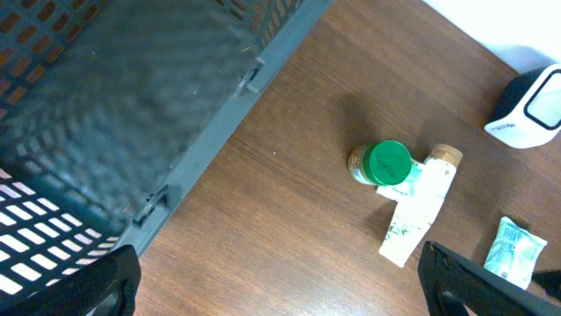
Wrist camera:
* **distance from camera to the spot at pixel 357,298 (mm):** 477
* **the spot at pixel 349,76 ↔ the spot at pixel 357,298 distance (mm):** 379
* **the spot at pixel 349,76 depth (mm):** 496
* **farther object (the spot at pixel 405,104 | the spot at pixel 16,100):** spot at pixel 405,104
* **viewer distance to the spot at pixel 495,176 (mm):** 531
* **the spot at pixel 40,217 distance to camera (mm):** 362
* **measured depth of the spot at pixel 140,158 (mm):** 433
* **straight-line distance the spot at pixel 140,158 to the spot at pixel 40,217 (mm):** 140
